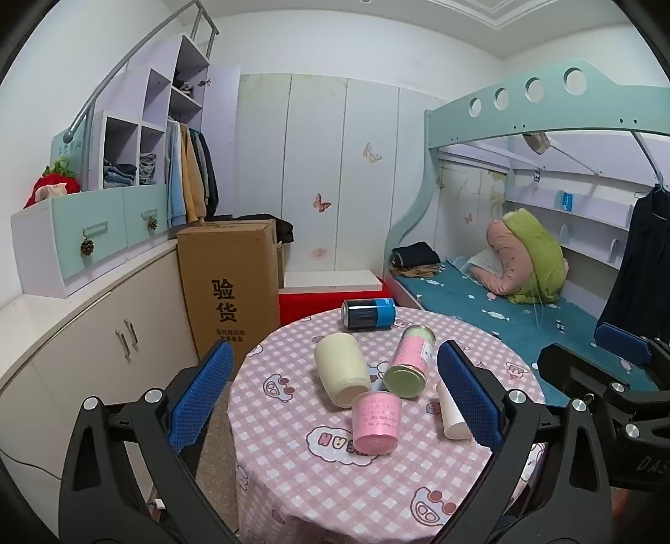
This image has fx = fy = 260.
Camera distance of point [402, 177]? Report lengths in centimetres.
Maybe 177.4 centimetres.

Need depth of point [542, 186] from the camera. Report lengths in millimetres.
The camera is 1491 millimetres from point [542, 186].

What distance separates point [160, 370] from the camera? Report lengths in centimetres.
Roughly 80.6 centimetres.

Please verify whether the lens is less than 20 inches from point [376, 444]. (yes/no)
Yes

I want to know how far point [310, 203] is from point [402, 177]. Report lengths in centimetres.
roughly 70.2 centimetres

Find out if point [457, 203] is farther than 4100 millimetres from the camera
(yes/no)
No

